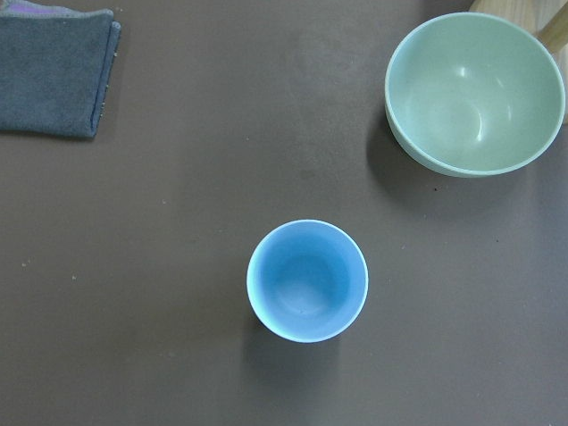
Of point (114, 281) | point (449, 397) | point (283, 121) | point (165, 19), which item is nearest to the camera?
point (449, 397)

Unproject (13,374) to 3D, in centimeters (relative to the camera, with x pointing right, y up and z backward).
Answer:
(-22.0, -13.2, -33.6)

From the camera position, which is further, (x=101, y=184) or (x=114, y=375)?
(x=101, y=184)

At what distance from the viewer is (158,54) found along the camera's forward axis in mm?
393

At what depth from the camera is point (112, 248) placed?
0.36 metres

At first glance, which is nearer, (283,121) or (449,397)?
(449,397)

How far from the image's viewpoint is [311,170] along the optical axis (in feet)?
1.20

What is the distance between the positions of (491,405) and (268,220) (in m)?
0.23

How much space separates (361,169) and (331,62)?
10.7cm

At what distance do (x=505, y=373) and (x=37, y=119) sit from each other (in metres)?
0.45

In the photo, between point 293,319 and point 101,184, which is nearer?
point 293,319

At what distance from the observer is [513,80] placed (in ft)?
1.11

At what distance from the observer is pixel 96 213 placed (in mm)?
362

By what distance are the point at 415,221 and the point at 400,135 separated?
82 millimetres

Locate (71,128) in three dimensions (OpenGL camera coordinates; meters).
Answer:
(-0.189, 0.076, -0.369)

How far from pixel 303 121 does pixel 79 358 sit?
0.904ft

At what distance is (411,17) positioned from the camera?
0.39 meters

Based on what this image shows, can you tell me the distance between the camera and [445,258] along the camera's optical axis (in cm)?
34.4

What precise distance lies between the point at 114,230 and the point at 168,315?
0.09 metres

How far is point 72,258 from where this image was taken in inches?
13.97

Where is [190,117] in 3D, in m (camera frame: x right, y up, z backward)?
(-0.086, 0.088, -0.379)

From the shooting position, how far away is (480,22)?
1.078 feet

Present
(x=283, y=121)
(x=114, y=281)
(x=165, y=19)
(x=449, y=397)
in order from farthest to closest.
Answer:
1. (x=165, y=19)
2. (x=283, y=121)
3. (x=114, y=281)
4. (x=449, y=397)
